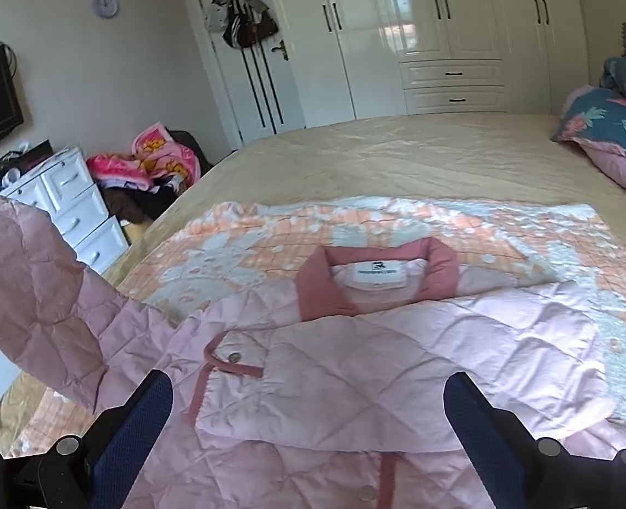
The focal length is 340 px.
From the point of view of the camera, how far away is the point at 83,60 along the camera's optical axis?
155.1 centimetres

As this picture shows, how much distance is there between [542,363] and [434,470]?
5.83 inches

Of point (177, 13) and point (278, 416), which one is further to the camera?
point (177, 13)

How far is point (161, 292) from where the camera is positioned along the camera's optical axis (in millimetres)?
603

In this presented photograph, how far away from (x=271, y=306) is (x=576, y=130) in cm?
109.1

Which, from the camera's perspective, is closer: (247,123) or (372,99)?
(372,99)

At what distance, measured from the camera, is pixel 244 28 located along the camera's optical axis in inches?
100.00

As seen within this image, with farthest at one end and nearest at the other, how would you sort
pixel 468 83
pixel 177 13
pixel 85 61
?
pixel 177 13 → pixel 468 83 → pixel 85 61

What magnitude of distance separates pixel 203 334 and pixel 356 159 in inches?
30.72

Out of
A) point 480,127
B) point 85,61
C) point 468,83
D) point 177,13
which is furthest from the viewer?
point 177,13

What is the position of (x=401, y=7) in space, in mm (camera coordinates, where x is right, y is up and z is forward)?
(626, 1779, 1877)

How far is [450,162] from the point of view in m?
0.89

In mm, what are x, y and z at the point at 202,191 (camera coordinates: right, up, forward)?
(-375, 220, 1096)

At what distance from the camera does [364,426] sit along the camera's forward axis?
0.873 feet

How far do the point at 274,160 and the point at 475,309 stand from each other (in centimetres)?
103.0

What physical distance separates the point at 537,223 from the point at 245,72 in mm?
3105

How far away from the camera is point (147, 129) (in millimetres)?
2104

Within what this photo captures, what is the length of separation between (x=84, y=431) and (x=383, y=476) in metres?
0.40

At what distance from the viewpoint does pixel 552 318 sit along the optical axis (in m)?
0.29

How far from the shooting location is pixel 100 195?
1.45 m

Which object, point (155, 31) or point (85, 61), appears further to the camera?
point (155, 31)

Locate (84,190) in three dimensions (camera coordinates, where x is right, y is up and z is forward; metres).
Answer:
(-1.101, 0.332, 1.341)

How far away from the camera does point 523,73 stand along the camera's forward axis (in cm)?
189.5
